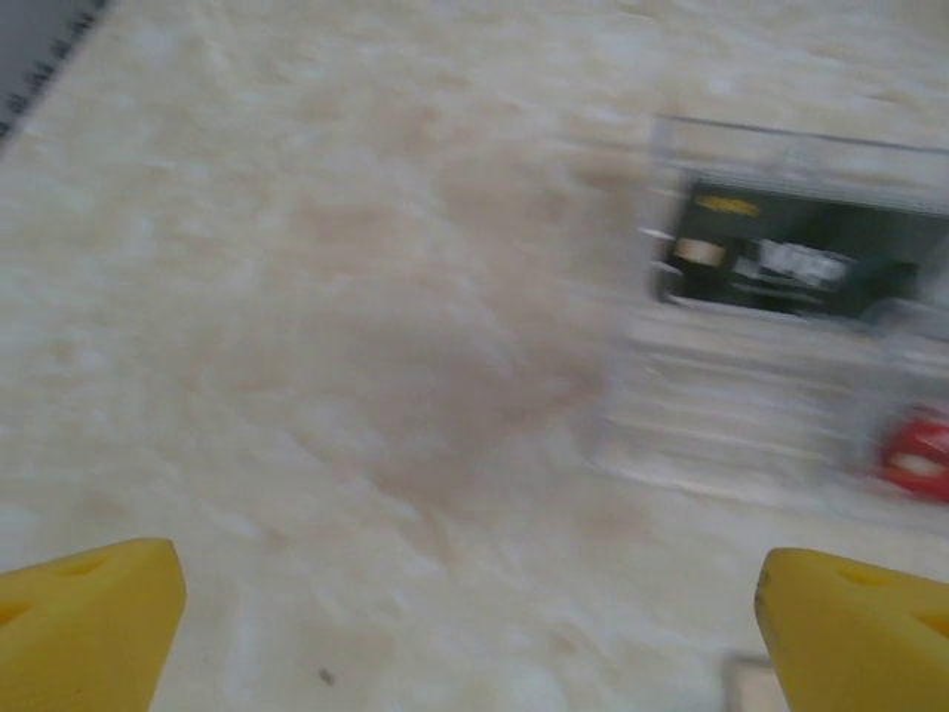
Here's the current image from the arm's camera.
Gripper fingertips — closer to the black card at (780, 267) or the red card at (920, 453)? black card
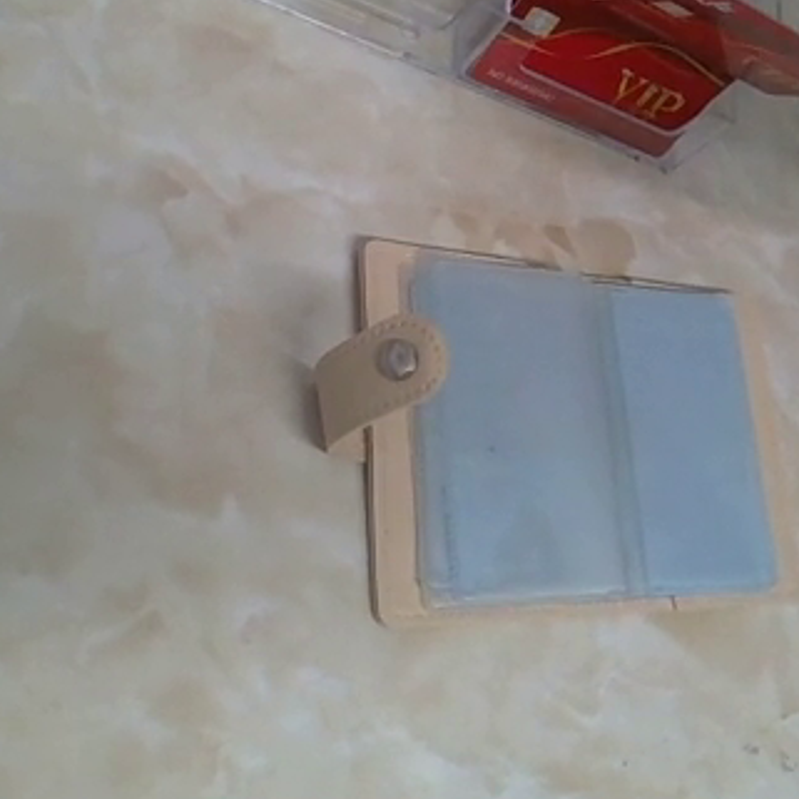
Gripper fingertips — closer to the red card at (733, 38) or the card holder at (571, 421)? card holder
